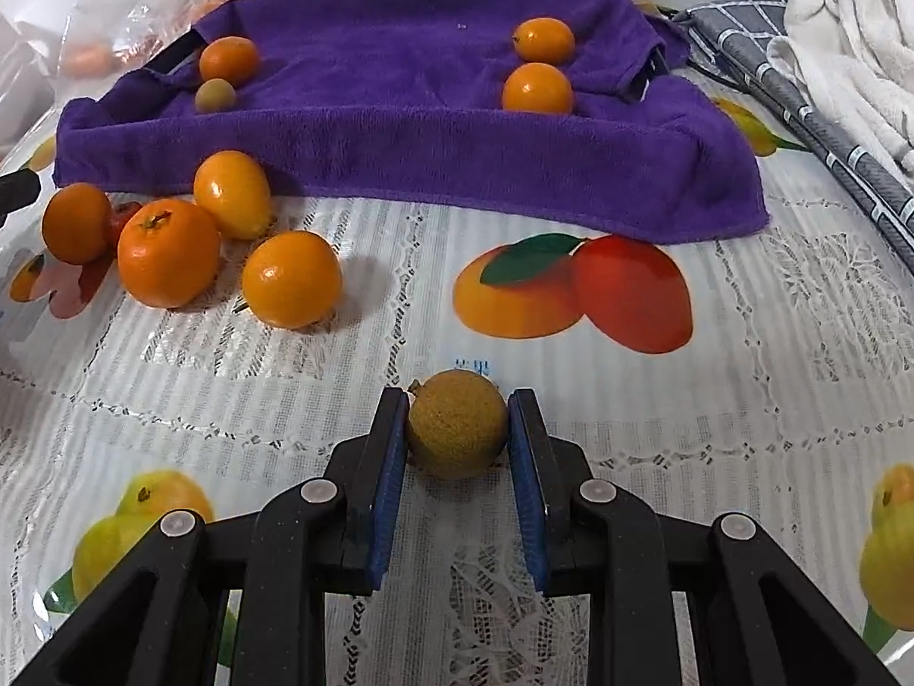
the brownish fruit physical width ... 2.3 cm
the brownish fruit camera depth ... 10.1 cm
